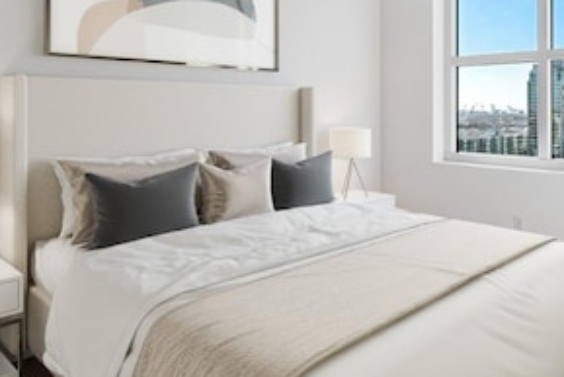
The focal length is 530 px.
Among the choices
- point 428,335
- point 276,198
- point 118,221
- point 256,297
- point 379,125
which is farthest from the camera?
point 379,125

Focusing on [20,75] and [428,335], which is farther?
[20,75]

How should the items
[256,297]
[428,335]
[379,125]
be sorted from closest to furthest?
[428,335] < [256,297] < [379,125]

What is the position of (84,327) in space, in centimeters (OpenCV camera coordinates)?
(-67, 47, 211)

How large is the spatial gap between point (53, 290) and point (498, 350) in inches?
75.2

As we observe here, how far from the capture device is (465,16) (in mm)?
4313

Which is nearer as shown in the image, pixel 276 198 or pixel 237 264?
pixel 237 264

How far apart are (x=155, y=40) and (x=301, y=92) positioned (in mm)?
1182

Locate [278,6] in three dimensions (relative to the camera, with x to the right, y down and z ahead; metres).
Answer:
(-0.02, -1.36, 3.84)

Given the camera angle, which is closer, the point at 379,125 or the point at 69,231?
the point at 69,231

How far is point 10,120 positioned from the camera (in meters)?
2.76

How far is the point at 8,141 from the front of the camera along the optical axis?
2800 mm

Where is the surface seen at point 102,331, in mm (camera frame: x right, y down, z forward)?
(-585, 460, 2007)

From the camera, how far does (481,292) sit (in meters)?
1.82

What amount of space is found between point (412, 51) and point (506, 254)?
9.20 ft

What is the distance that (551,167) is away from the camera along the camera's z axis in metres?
3.86

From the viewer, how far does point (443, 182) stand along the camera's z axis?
438 cm

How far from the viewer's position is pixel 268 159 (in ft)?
10.9

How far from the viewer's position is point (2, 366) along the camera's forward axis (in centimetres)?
270

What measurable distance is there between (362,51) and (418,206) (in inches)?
57.1

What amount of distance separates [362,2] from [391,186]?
66.3 inches

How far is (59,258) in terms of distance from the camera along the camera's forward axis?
2.61 meters

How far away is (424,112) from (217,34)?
194cm
